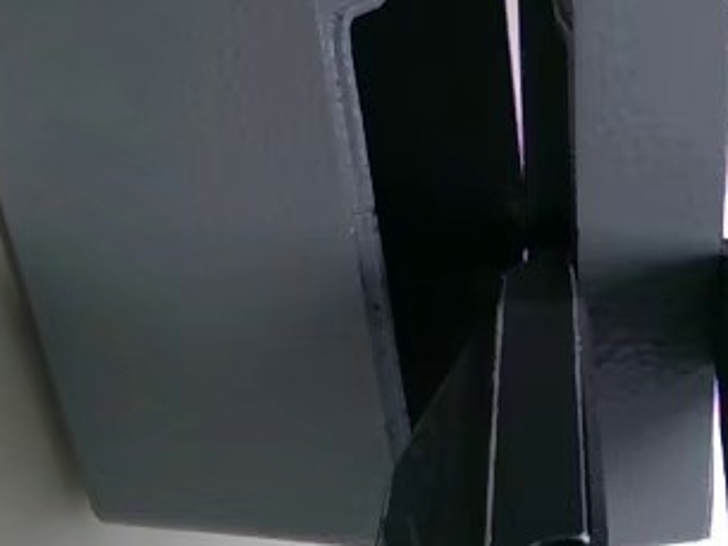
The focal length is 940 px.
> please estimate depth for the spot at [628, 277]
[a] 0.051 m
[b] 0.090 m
b
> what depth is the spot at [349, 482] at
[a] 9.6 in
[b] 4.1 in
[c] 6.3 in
b
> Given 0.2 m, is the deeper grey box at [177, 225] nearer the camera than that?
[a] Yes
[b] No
a
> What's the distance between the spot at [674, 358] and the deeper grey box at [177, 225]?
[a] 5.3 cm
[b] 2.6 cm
a
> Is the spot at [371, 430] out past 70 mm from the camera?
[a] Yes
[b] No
a
